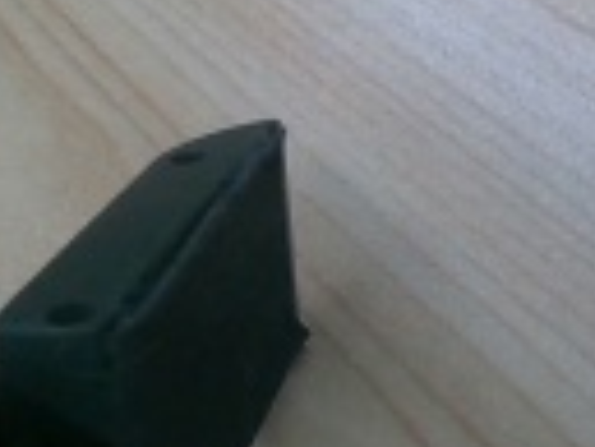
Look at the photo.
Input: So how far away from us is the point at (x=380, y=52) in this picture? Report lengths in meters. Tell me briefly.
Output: Maybe 0.132 meters.
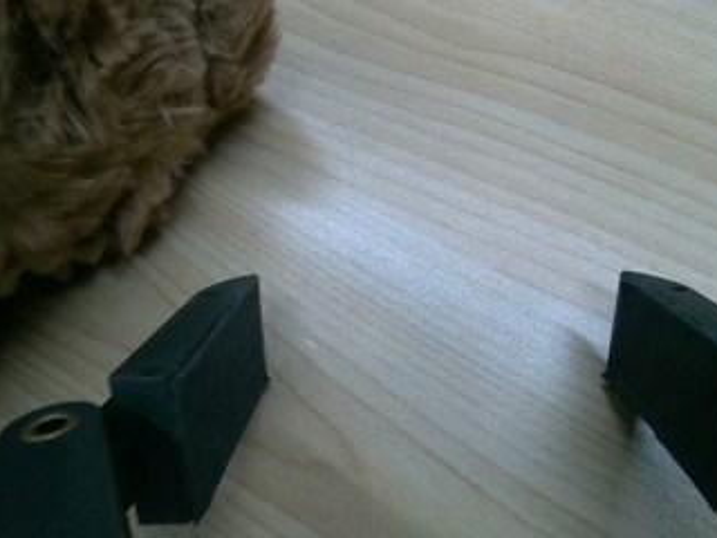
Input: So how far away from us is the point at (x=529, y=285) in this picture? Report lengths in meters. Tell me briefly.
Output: Maybe 0.121 meters.
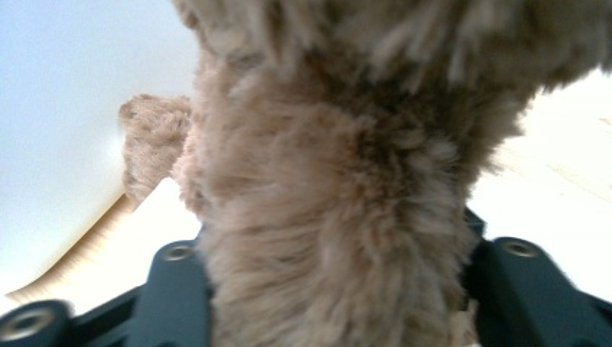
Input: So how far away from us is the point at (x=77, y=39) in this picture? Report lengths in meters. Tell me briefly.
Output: Maybe 0.148 meters.
